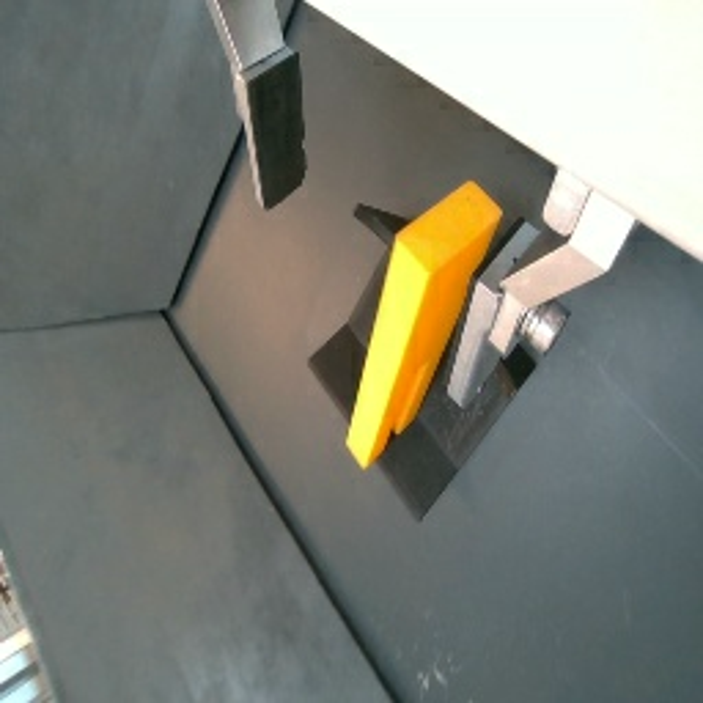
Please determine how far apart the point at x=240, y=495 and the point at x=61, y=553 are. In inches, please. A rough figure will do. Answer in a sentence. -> In the real scene, the point at x=240, y=495 and the point at x=61, y=553 are separated by 6in, point to point.
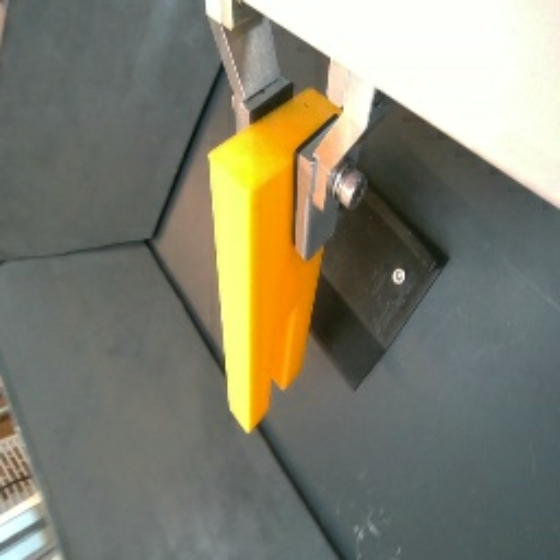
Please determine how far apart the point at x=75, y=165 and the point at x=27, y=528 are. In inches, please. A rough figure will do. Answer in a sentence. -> In the real scene, the point at x=75, y=165 and the point at x=27, y=528 are separated by 12in, point to point.
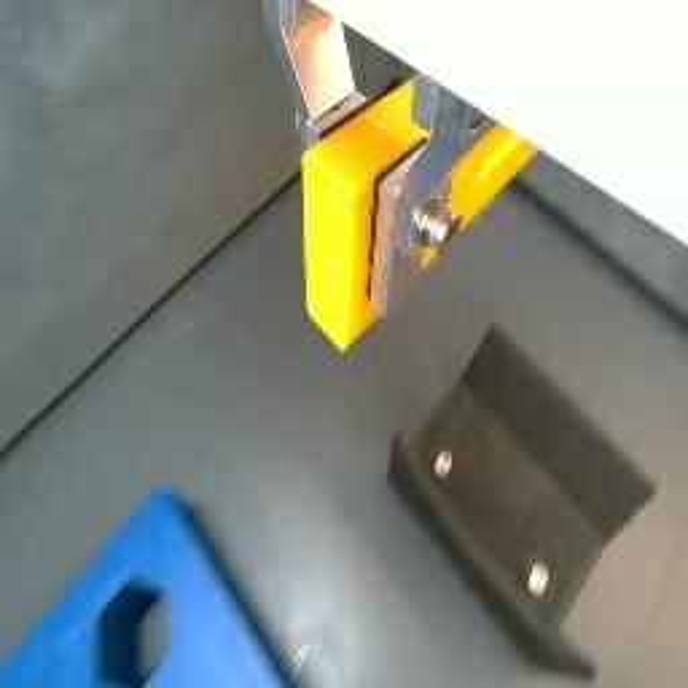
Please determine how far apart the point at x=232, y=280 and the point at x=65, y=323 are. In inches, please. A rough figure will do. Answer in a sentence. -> In the real scene, the point at x=232, y=280 and the point at x=65, y=323 are separated by 5in, point to point.
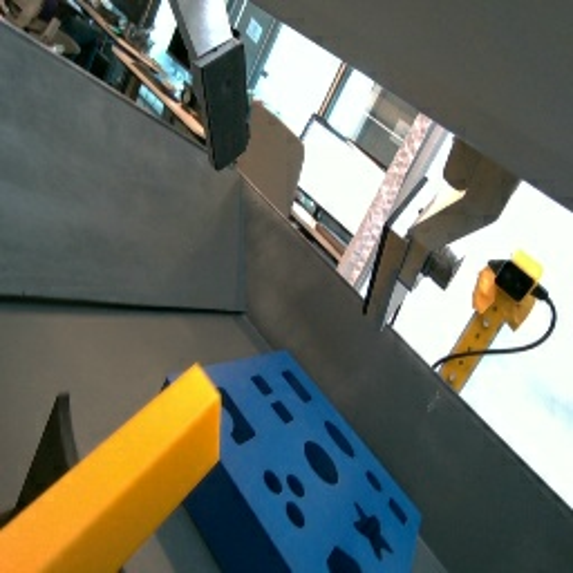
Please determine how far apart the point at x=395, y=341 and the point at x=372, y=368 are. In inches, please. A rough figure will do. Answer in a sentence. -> In the real scene, the point at x=395, y=341 and the point at x=372, y=368 are separated by 2in, point to point.
